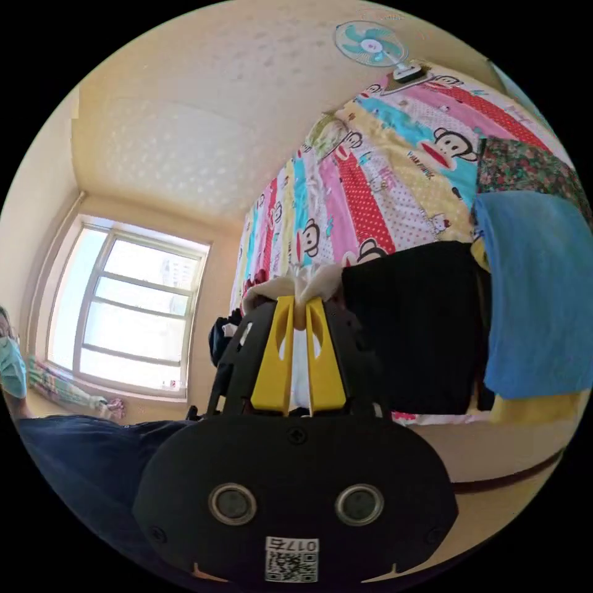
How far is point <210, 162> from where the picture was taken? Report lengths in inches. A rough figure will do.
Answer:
Its depth is about 44 inches.
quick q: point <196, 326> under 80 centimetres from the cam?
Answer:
Nope.
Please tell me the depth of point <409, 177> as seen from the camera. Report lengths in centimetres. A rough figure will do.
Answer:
Point <409, 177> sits about 37 centimetres away.
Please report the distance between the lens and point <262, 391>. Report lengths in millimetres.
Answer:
Estimated at 63 millimetres.
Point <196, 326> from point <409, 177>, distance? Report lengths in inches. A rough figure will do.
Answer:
Estimated: 80 inches.
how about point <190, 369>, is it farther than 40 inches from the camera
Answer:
Yep.
